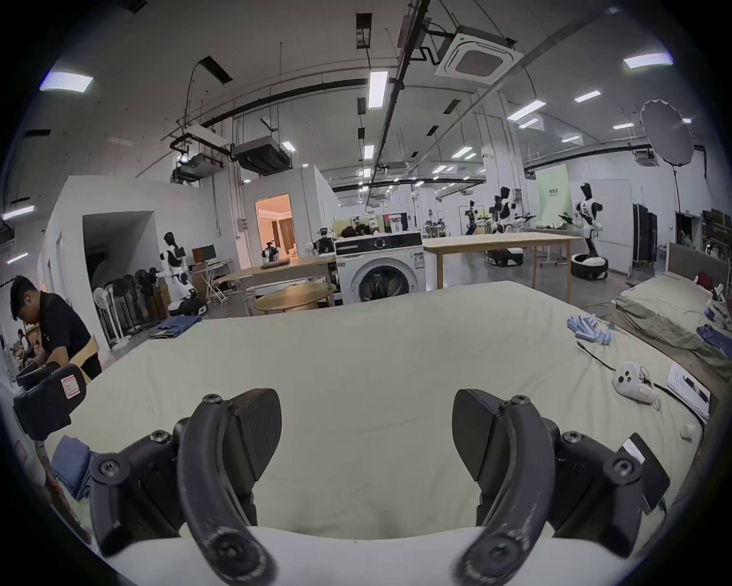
Depth-wise, the spot at x=230, y=184 exceeds the spot at x=180, y=240 by 0.98 m.
The actual distance between the spot at x=284, y=179 and the spot at x=256, y=198 is close to 1.03 m.
The distance from the camera to the spot at x=284, y=179 exceeds that to the spot at x=539, y=338 by 5.01 m.
The spot at x=302, y=431 sits 0.32 m from the camera.
